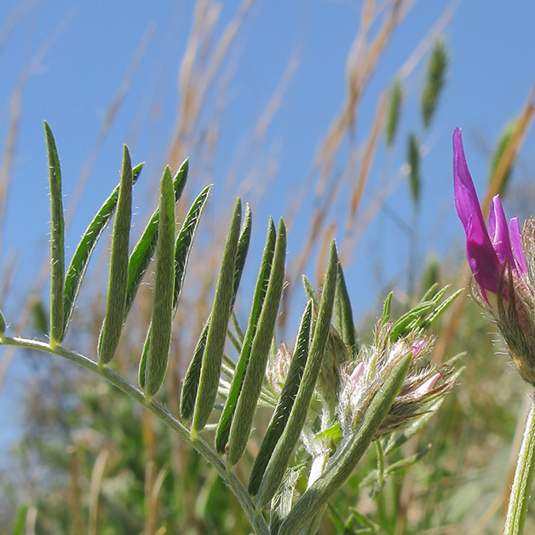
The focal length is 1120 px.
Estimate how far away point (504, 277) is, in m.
0.112
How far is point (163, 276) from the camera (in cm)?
10.4
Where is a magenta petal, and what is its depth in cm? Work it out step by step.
Location: (473, 222)
Endpoints: (454, 131), (490, 290)
Span in the image = √((490 - 454)² + (290 - 131)²) = 163 px
Physical span ≈ 1.6 cm
Depth = focal length · physical span / span in the image = 1120 · 1.6 / 163 = 11.0 cm
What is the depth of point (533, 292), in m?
0.114
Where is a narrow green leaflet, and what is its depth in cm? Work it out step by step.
Location: (303, 388)
Endpoints: (266, 504), (336, 246)
Span in the image = √((336 - 266)² + (504 - 246)²) = 267 px
Physical span ≈ 2.5 cm
Depth = focal length · physical span / span in the image = 1120 · 2.5 / 267 = 10.5 cm
